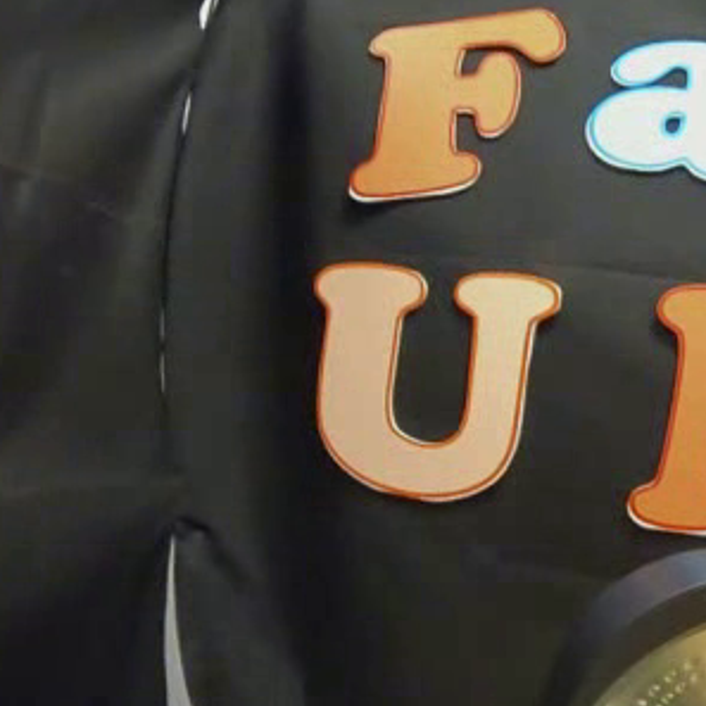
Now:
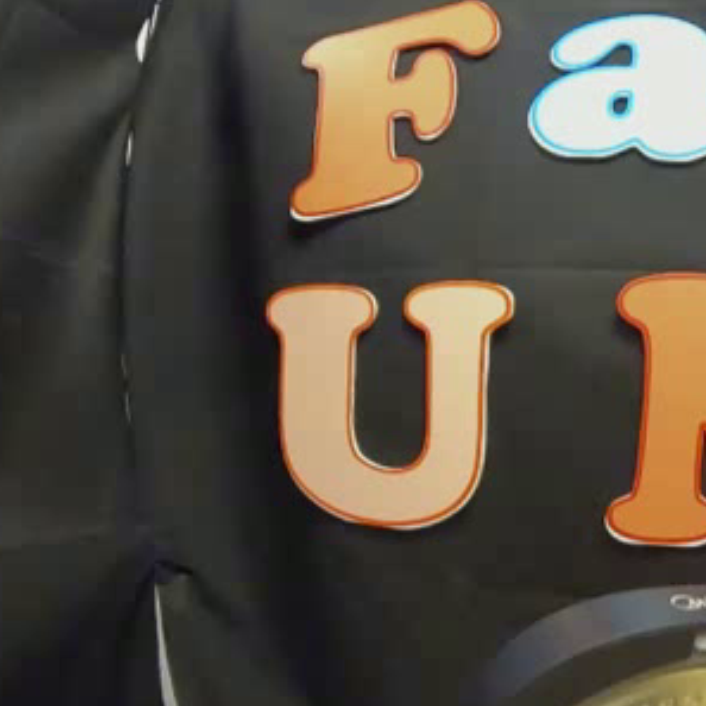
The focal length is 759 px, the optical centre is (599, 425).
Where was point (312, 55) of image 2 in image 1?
[380, 44]
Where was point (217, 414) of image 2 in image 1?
[250, 380]
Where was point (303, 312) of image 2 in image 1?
[352, 288]
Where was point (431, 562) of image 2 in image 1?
[455, 534]
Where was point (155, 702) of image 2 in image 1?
[160, 658]
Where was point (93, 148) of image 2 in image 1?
[155, 109]
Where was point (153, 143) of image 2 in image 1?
[210, 112]
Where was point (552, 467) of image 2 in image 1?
[582, 452]
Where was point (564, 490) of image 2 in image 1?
[591, 475]
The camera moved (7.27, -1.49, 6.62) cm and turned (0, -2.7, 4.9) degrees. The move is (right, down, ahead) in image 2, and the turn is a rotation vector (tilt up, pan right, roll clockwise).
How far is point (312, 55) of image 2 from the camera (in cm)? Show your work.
Same point in image 1: (380, 44)
Lens distortion: too large to triangulate
Depth by eye ≈ 86.9 cm
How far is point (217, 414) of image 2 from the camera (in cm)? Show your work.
Same point in image 1: (250, 380)
Lens distortion: too large to triangulate
Depth by eye ≈ 91.2 cm
